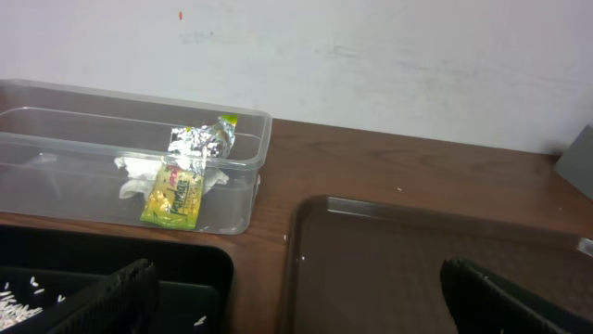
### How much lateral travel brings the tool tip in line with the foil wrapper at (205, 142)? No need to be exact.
left: 113mm

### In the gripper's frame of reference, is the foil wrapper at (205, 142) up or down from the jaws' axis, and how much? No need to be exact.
down: 60mm

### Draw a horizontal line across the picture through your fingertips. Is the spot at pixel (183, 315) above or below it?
below

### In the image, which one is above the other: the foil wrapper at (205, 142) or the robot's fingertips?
the foil wrapper at (205, 142)

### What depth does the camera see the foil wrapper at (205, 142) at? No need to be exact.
363mm

